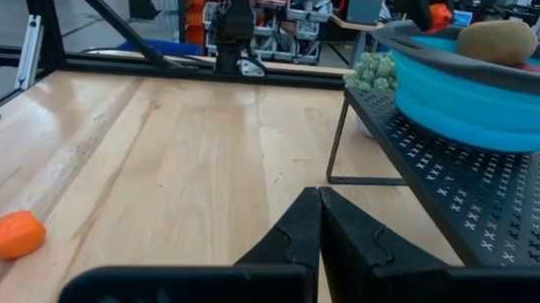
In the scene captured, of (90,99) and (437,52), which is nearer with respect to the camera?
(437,52)

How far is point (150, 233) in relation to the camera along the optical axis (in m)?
0.339

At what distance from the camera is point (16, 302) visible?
0.870 feet

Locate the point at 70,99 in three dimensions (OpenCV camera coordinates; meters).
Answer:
(-0.355, -0.092, 0.580)

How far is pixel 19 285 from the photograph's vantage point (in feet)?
0.910

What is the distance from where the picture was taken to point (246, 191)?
41.5 centimetres

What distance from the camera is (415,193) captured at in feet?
0.760

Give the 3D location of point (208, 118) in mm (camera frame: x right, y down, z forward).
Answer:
(-109, -58, 574)

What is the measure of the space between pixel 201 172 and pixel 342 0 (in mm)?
2310

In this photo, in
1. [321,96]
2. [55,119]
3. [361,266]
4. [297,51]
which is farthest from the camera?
[297,51]

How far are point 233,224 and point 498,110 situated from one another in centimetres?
27.4

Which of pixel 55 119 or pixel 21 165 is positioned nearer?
pixel 21 165

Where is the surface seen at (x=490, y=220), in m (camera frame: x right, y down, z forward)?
(0.140, 0.044, 0.197)

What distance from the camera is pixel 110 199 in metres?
0.376

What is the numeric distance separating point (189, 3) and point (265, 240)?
2.779 m

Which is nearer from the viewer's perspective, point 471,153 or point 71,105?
point 471,153

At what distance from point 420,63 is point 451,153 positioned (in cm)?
8.3

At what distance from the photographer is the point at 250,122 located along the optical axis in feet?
1.903

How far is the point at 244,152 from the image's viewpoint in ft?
1.618

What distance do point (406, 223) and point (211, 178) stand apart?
254 mm

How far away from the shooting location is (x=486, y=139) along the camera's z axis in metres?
0.252

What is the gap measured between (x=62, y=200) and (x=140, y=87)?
1.129 feet

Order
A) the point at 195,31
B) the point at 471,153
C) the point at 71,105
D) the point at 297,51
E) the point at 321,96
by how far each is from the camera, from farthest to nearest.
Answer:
the point at 195,31 > the point at 297,51 > the point at 321,96 > the point at 71,105 > the point at 471,153
